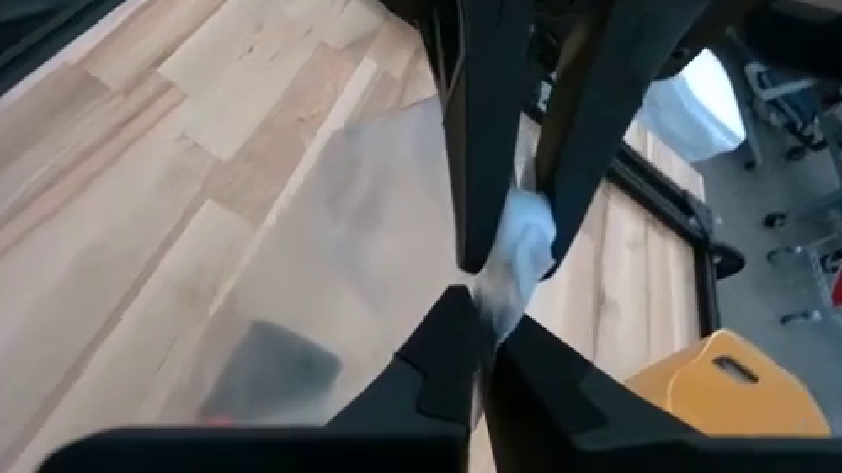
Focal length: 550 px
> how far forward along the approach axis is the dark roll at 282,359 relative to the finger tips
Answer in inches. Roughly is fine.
Close to 9 in.
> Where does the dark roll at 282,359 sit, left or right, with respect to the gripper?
My answer: left.
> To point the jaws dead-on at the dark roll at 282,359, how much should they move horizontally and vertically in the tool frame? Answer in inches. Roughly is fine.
Shift 4 in to the left and 7 in down.
